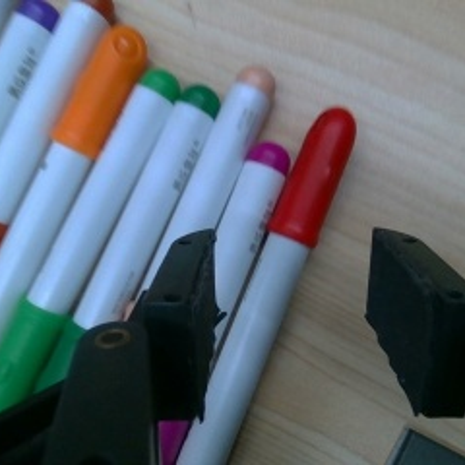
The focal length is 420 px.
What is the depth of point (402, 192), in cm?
14.9
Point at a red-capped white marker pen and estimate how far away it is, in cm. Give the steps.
Position in the image: (312, 181)
Endpoints: (250, 282), (290, 297)
Span in pixels = sqrt((290 - 250)**2 + (297 - 282)**2) = 43 px
True span ~ 1.4 cm
Distance = focal length * true span / span in pixels = 420 * 1.4 / 43 = 13.7 cm
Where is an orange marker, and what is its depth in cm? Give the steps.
Position in the image: (117, 66)
Endpoints: (24, 198), (63, 219)
Span in pixels = sqrt((63 - 24)**2 + (219 - 198)**2) = 44 px
True span ~ 1.4 cm
Distance = focal length * true span / span in pixels = 420 * 1.4 / 44 = 13.4 cm
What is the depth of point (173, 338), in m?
0.072
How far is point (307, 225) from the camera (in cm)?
13.5
